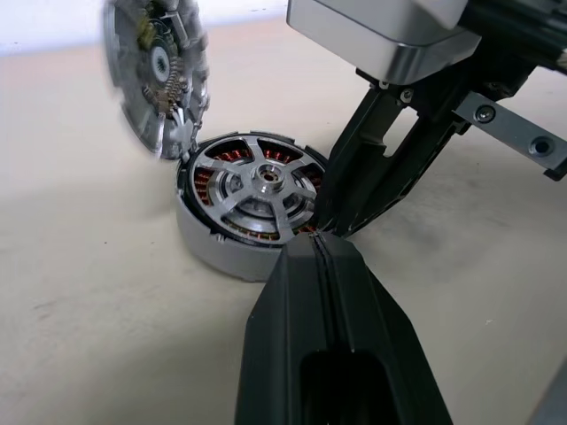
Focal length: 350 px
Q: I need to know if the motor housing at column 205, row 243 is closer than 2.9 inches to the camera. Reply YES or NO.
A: NO
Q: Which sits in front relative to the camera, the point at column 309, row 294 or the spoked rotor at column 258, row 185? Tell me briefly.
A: The nearer one is the point at column 309, row 294.
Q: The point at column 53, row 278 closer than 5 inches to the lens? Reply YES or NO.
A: NO
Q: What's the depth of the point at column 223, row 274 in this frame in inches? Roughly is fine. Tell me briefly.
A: It's roughly 7 inches from the lens.
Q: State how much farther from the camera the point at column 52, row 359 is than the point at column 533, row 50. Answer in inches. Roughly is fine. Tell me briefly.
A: Approximately 2 inches.
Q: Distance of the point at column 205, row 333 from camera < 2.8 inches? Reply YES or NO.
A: NO
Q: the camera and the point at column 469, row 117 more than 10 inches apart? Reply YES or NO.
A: NO
